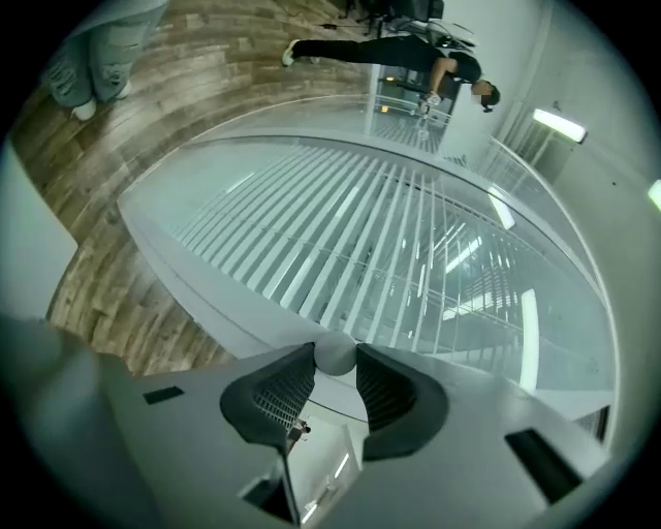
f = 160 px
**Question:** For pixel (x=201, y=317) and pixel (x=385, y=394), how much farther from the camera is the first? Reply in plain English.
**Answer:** The depth gap between pixel (x=385, y=394) and the farther pixel (x=201, y=317) is 5.3 centimeters.

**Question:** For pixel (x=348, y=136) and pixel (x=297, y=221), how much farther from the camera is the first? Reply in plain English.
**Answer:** The depth gap between pixel (x=297, y=221) and the farther pixel (x=348, y=136) is 13.6 centimeters.

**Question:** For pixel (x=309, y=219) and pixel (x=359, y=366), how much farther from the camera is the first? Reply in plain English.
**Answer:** The depth gap between pixel (x=359, y=366) and the farther pixel (x=309, y=219) is 12.8 centimeters.

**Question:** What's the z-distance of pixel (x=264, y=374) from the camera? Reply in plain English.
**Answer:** In this image, the depth of pixel (x=264, y=374) is roughly 6.0 centimeters.

